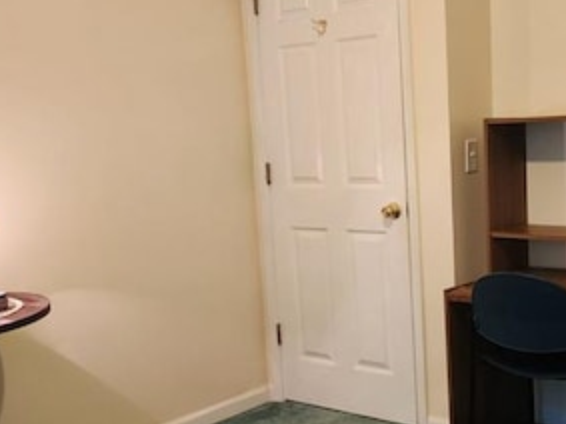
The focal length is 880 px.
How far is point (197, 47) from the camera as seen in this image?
11.7 feet

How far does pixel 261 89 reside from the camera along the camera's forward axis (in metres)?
3.72

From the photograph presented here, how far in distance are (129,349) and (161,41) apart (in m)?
1.17

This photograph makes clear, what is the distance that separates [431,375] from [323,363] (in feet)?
1.83

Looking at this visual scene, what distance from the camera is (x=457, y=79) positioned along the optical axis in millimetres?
3129

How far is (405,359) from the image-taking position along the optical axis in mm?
3386

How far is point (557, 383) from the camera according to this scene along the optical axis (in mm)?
3201

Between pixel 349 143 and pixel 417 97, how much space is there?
38 centimetres

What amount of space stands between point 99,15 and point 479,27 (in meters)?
1.37

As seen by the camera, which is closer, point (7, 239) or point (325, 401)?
point (7, 239)

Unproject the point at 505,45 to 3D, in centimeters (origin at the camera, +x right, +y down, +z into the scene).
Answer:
(83, -63, 323)

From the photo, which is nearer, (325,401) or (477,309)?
(477,309)

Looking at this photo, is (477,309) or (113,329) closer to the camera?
(477,309)

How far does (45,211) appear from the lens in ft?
10.2

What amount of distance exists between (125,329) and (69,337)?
0.23 m

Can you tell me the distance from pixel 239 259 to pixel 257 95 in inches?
27.1

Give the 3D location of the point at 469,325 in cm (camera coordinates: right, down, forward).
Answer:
(63, 38, 293)

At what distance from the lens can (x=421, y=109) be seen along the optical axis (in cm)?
319

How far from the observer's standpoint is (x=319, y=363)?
372cm

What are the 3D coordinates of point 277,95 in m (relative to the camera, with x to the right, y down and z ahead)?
(-0.02, -0.48, 3.67)

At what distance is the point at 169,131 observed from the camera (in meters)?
3.48
